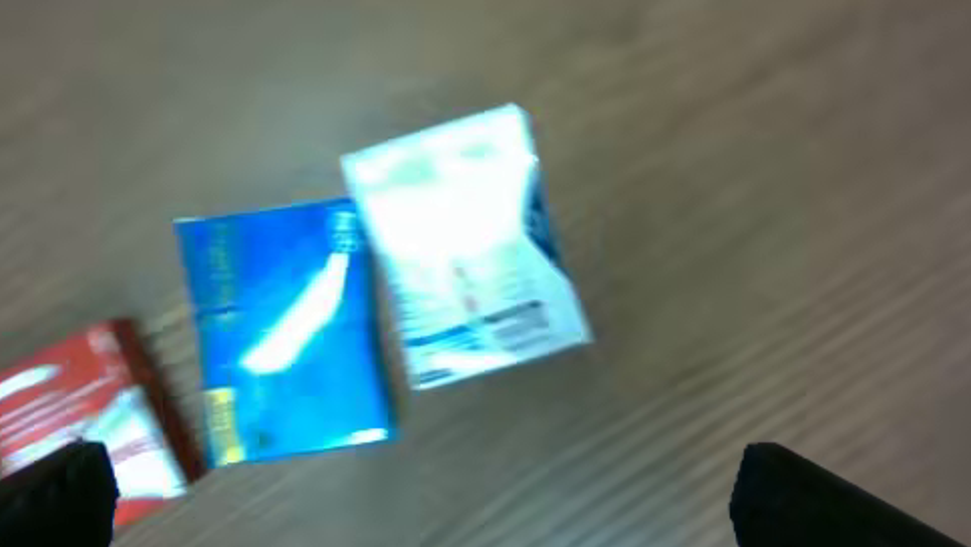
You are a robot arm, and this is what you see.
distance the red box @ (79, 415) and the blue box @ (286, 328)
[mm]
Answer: About 103 millimetres.
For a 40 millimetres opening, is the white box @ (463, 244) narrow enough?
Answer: No.
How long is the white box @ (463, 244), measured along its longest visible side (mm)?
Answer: About 112 millimetres.
